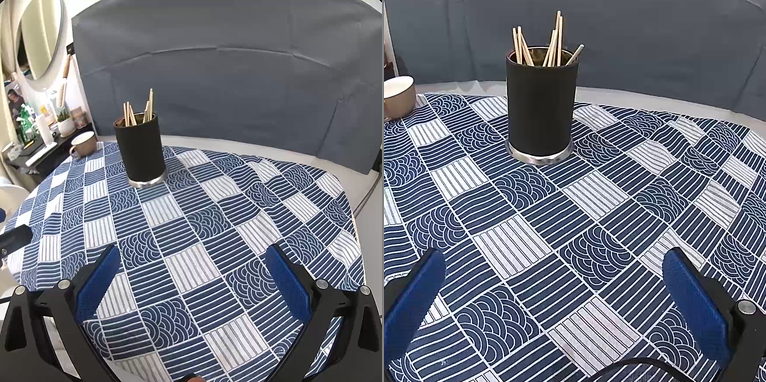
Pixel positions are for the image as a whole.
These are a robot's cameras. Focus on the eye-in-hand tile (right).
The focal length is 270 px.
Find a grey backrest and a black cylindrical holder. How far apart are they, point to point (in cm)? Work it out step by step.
Grey backrest: at (606, 21), depth: about 50.1 cm
Black cylindrical holder: at (540, 109), depth: about 37.4 cm
Difference in the image plane: about 27.0 cm
Depth difference = 50.1 - 37.4 = 12.7 cm
Straight-line distance = sqrt(difference in the image plane^2 + depth difference^2) = sqrt(27.0^2 + 12.7^2) = 29.8 cm
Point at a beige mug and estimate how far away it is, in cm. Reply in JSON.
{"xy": [394, 103], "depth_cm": 47.7}
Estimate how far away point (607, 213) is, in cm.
37.3
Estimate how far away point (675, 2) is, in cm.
44.4
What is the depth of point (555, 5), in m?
0.487
